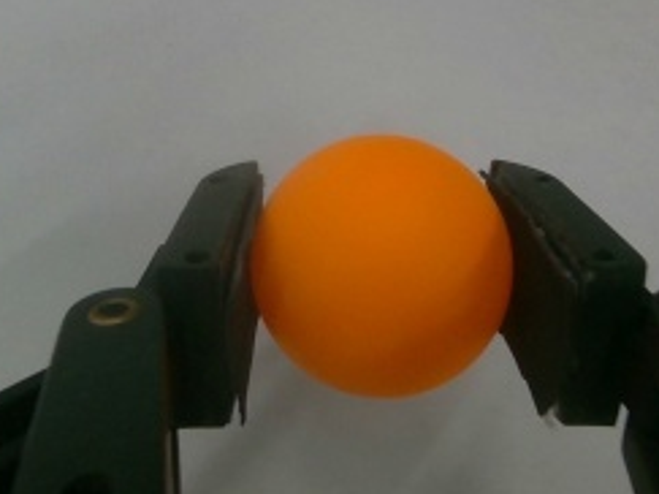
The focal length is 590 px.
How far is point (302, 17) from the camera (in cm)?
18.2
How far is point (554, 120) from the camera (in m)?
0.17
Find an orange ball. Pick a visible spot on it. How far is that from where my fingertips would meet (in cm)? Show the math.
Where the fingertips would meet: pixel (368, 213), depth ≈ 11.4 cm
Orange ball: pixel (383, 253), depth ≈ 6.7 cm
Forward = object depth - fingertip depth = 6.7 - 11.4 = -4.7 cm
Right of the fingertips ≈ -0.2 cm
Down from the fingertips ≈ 0.2 cm
Distance = √(forward² + right² + down²) = √((-4.7)² + (-0.2)² + 0.2²) = 4.7 cm
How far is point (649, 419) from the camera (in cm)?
6.5
